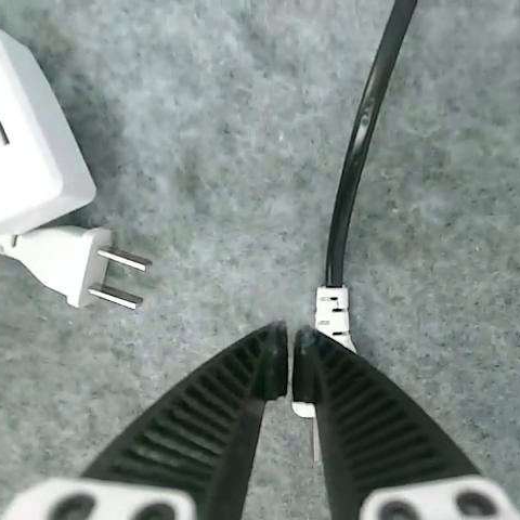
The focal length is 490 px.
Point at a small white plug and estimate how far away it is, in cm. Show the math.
Pixel: (68, 257)
Edge pixels: (59, 292), (61, 227)
Apparent size = sqrt((61 - 59)^2 + (292 - 227)^2) = 65 px
Real size: about 1.9 cm
Distance from the camera = focal length * real size / apparent size = 490 * 1.9 / 65 = 14.3 cm
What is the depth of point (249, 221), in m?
0.15
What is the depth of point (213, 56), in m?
0.14
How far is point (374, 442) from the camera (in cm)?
9.0
